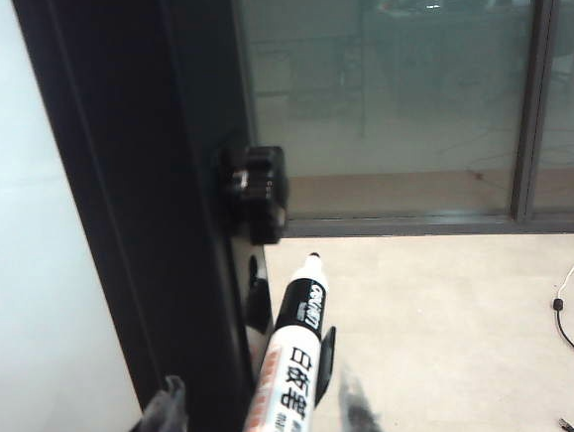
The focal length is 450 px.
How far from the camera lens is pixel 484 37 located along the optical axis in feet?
4.935

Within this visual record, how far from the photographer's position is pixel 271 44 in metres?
1.605

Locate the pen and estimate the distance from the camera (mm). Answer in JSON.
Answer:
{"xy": [289, 380], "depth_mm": 109}

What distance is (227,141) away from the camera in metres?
0.094

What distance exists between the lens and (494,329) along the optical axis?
4.320ft

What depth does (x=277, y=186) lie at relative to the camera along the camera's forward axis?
9.8 centimetres

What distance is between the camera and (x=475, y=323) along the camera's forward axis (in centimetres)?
134.6

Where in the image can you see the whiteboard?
(40, 281)

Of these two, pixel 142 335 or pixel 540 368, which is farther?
pixel 540 368

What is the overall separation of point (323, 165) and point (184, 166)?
1.721 meters

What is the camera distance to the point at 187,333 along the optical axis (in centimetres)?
10.1

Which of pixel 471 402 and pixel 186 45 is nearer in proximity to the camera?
pixel 186 45

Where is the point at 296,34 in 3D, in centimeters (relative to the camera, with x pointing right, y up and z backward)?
(3.5, 63.1, -157.7)

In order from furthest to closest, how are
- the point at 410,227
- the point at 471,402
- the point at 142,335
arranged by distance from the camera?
the point at 410,227
the point at 471,402
the point at 142,335

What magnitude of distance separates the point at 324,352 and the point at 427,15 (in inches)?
63.41

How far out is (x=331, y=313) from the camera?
144.0 centimetres

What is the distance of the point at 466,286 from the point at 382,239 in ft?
1.344

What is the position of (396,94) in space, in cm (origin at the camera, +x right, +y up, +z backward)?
(39.5, 43.8, -162.7)

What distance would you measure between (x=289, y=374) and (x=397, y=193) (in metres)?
1.749
